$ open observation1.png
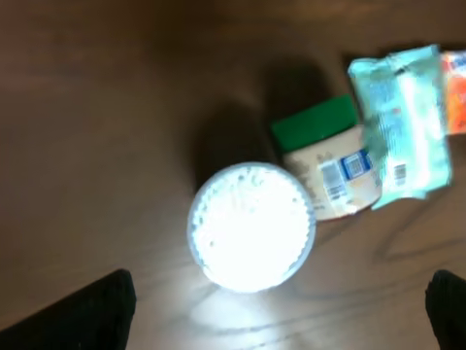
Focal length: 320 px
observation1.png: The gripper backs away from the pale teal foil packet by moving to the left.
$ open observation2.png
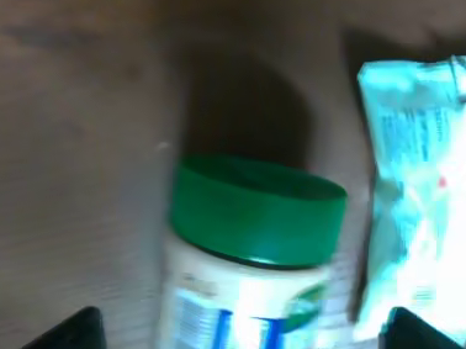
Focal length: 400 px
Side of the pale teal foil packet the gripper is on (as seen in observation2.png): left
